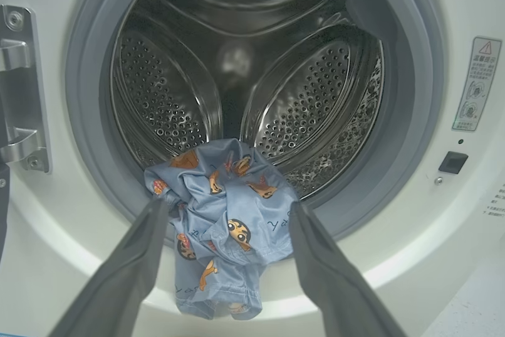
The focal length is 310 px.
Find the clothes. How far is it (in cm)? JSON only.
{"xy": [219, 226], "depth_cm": 34.0}
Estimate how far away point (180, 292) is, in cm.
37.8
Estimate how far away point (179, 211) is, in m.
0.36
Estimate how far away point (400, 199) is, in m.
0.34
